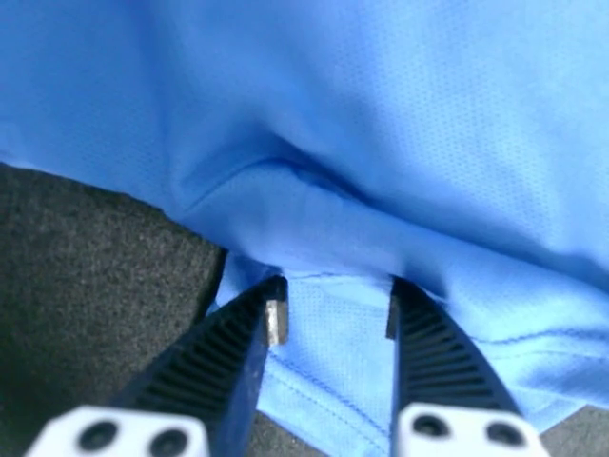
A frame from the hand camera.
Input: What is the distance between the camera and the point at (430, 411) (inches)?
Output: About 3.0 inches
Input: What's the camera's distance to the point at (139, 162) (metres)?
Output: About 0.121 metres
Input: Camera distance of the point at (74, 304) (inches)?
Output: About 5.6 inches
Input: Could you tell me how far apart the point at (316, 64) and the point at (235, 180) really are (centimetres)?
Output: About 3.6 centimetres
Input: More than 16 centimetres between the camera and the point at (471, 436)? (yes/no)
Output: No
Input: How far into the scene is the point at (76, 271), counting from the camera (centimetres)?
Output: About 13.8 centimetres
